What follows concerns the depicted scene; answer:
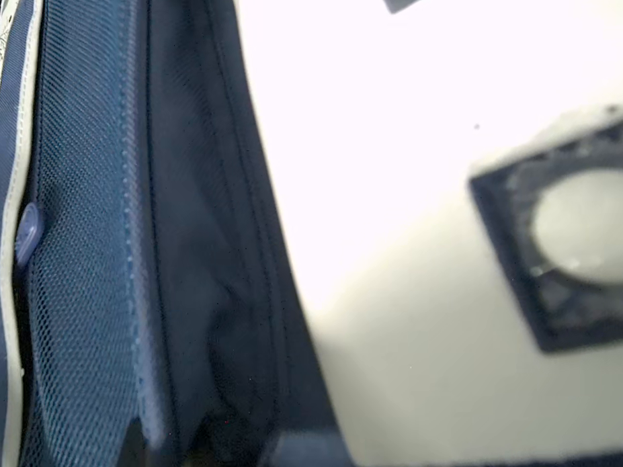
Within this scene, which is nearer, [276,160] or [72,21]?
[276,160]

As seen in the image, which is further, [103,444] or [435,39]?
[103,444]

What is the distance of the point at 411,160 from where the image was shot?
7.7 cm

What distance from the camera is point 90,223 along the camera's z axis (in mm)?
103

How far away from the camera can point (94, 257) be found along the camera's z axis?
3.94 inches

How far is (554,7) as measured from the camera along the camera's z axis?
0.234ft

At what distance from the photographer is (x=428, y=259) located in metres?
0.075

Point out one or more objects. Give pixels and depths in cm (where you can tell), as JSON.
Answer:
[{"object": "mesh pocket", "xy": [89, 359]}, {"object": "bag", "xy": [177, 142], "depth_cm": 9.3}]

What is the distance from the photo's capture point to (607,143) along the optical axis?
68 millimetres

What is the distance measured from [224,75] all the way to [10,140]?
0.313 feet

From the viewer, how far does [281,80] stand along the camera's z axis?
88 mm

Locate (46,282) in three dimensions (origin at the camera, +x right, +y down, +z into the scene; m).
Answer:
(-0.077, 0.014, 0.119)

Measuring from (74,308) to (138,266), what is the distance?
40mm

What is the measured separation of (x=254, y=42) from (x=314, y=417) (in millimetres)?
70

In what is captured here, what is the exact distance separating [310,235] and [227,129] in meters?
0.035

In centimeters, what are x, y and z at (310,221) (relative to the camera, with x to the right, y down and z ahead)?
(-0.1, -0.2, 8.3)

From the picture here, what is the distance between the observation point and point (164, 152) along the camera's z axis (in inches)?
3.55
